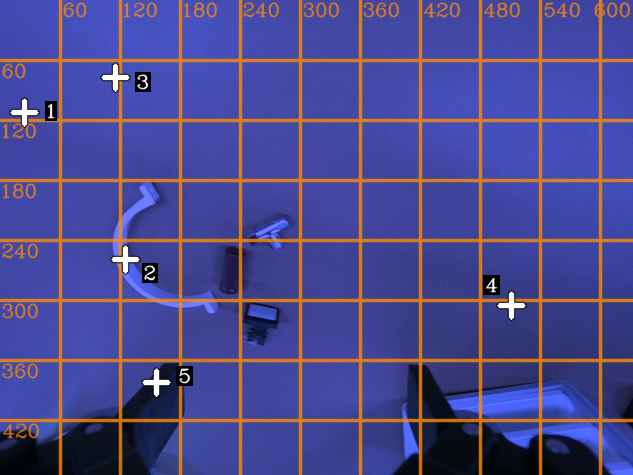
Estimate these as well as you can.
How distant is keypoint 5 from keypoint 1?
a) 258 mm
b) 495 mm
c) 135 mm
b)
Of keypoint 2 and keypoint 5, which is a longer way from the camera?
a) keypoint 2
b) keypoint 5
a)
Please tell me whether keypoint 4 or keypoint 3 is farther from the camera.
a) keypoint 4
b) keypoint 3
a)
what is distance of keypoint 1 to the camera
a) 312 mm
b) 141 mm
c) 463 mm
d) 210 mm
c)
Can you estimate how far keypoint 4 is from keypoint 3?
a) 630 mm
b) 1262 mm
a)
